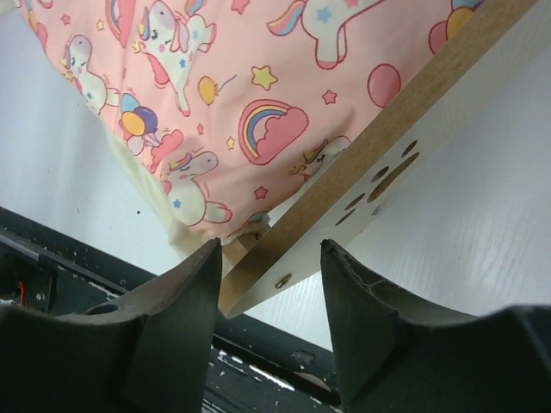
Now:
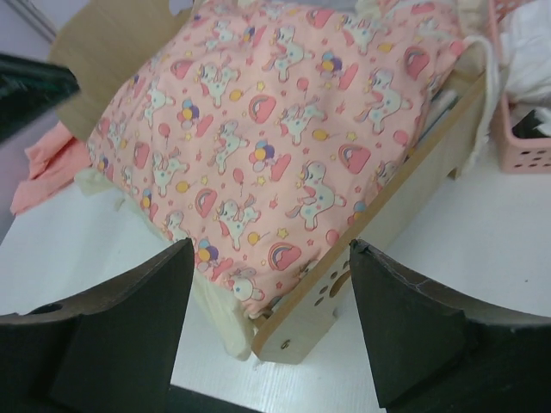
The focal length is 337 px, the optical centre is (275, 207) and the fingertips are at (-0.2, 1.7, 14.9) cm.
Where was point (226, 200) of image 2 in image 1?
[151, 4]
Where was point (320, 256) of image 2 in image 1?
[354, 132]
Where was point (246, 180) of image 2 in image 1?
out of view
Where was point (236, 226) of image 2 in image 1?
[178, 64]
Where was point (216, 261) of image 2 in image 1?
[155, 135]
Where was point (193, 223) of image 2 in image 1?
[109, 60]
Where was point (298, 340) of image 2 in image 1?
[303, 269]
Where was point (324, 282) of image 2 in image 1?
[356, 192]
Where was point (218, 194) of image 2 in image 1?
out of view
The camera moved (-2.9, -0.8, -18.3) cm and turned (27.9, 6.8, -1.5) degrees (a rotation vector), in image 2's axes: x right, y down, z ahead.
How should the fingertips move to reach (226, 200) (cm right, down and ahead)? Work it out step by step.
Match in image 1: (151, 4)
Lens distortion: small
Without the rotation = (151, 4) rotated by (-27.9, -6.8, 1.5) degrees = (128, 181)
Parallax in x = 128 - 226 = -98 px
Pixels from centre = 128 - 275 = -147 px
Depth = (focal length · move right - pixels from centre · move ahead) / parallax = (337 · (-2.9) - (-147) · (-18.3)) / (-98) = (-977.3 - 2690.1) / (-98) = -3667.4 / (-98) = 37.4 cm
Right of the camera = (x - centre x) · depth / focal length = (226 - 275) · 37.4 / 337 = -5.4 cm
Down from the camera = (y - centre y) · depth / focal length = (200 - 207) · 37.4 / 337 = -0.8 cm
From the fingertips = (right, down, depth) - fingertips = (-5.4, -0.8, 37.4) - (-0.2, 1.7, 14.9) = (-5.2, -2.5, 22.5) cm
If I closed now, would that point be between the fingertips? no
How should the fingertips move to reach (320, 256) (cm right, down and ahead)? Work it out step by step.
Match in image 1: (354, 132)
Lens distortion: small
Without the rotation = (354, 132) rotated by (-27.9, -6.8, 1.5) degrees = (313, 301)
Parallax in y = 301 - 256 = 45 px
Pixels from centre = 301 - 207 = 94 px
Depth = (focal length · move down - pixels from centre · move ahead) / parallax = (337 · (-0.8) - 94 · (-18.3)) / 45 = (-269.6 - (-1720.2)) / 45 = 1450.6 / 45 = 32.2 cm
Right of the camera = (x - centre x) · depth / focal length = (320 - 275) · 32.2 / 337 = 4.3 cm
Down from the camera = (y - centre y) · depth / focal length = (256 - 207) · 32.2 / 337 = 4.7 cm
From the fingertips = (right, down, depth) - fingertips = (4.3, 4.7, 32.2) - (-0.2, 1.7, 14.9) = (4.5, 3.0, 17.3) cm
If I closed now, would that point be between the fingertips? no
